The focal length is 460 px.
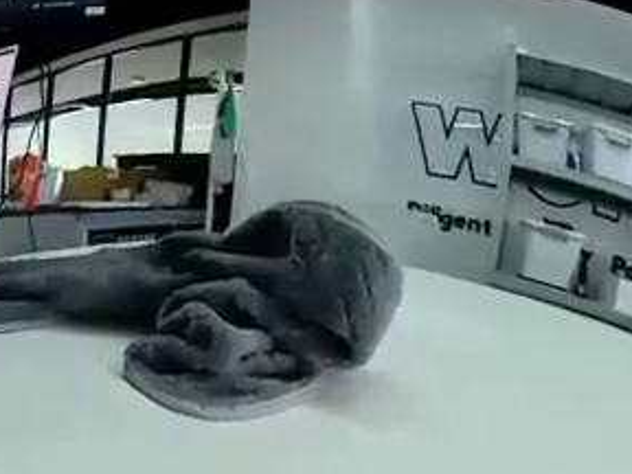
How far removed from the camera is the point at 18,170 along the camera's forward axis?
2.11 metres

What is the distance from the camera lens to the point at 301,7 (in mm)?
2790

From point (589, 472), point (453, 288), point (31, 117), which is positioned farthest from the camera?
point (31, 117)

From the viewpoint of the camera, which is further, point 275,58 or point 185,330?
point 275,58

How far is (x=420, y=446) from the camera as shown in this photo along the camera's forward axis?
24.1 centimetres

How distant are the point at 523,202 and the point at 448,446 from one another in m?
2.47

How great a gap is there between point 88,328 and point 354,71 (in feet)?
8.71

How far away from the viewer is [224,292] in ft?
0.98

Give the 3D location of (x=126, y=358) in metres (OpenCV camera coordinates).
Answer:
(-0.125, 0.078, 0.280)

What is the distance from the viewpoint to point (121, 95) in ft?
13.80

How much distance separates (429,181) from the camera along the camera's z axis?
2.63 metres

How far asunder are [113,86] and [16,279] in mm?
4561

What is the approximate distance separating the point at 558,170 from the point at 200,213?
2050mm

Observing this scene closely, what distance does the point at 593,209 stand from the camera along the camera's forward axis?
231.1cm

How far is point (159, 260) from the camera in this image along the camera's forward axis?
401mm

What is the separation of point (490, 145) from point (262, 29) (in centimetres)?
156.2

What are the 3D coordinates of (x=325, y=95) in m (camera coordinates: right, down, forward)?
(0.090, -0.881, 2.778)

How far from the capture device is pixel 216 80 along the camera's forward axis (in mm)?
3708

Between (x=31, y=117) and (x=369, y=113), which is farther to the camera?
(x=31, y=117)

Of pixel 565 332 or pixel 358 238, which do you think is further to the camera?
pixel 565 332

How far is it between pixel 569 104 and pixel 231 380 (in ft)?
8.69

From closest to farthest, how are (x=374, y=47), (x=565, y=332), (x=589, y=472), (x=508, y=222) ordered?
(x=589, y=472)
(x=565, y=332)
(x=508, y=222)
(x=374, y=47)

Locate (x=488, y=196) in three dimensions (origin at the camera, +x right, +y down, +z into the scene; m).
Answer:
(0.979, -0.280, 2.529)
